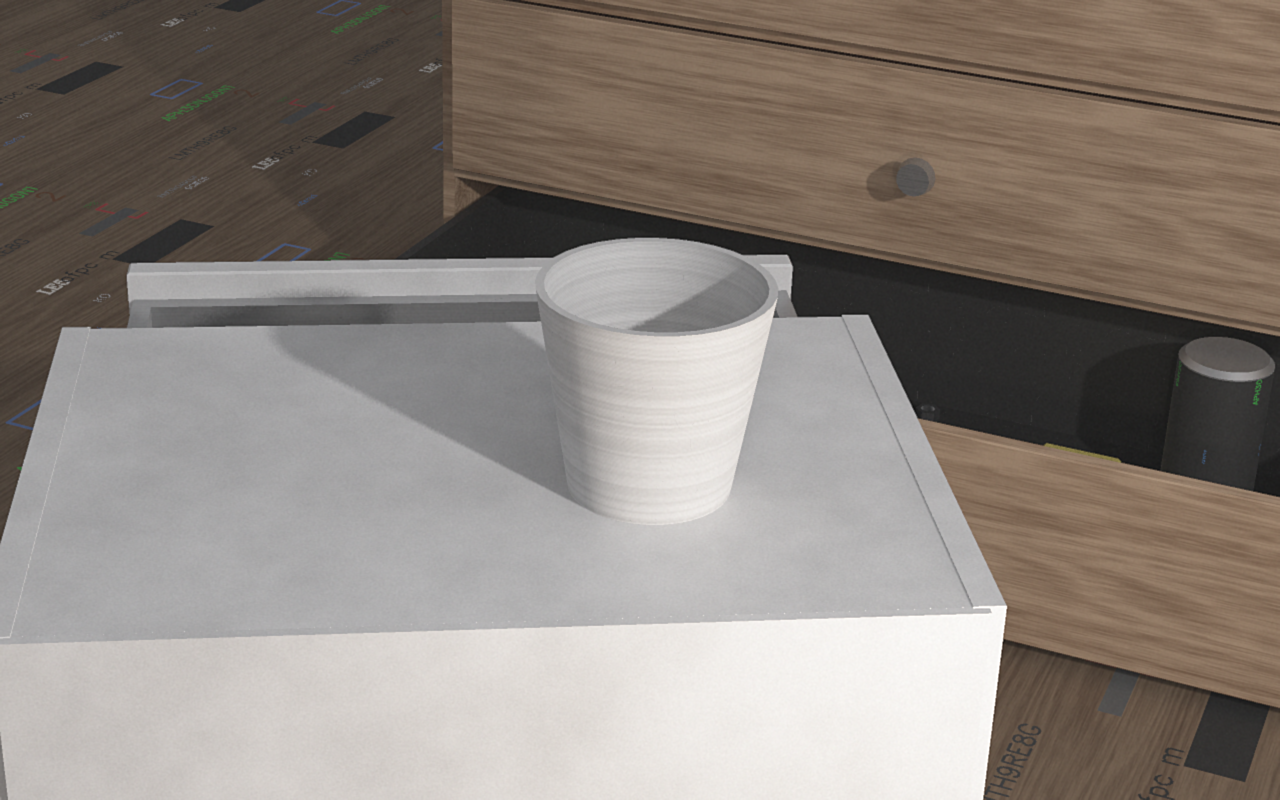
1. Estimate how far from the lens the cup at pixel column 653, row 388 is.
0.72 meters.
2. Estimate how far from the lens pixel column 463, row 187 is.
1.80 meters.
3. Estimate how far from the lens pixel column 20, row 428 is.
1.70 meters.
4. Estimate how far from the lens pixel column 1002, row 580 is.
1.44 meters.
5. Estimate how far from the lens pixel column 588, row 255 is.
0.77 meters.
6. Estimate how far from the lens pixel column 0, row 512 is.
1.58 meters.
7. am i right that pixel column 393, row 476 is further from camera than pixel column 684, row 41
No.
